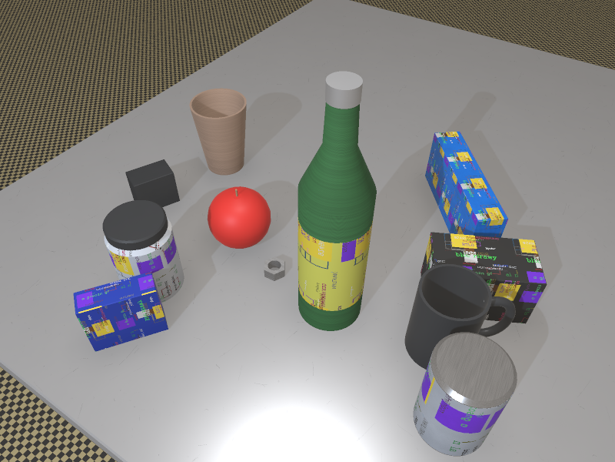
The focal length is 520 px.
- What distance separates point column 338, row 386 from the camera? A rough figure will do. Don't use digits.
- Fifty-six centimetres
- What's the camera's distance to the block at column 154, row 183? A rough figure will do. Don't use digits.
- Seventy-two centimetres
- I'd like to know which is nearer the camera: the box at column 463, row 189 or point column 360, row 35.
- The box at column 463, row 189
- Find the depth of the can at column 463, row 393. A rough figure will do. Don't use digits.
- Forty-three centimetres
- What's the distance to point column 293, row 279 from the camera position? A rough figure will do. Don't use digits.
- Sixty-six centimetres
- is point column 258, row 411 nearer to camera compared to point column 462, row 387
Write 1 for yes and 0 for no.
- 0
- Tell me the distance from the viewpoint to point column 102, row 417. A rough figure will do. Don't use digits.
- Fifty-three centimetres
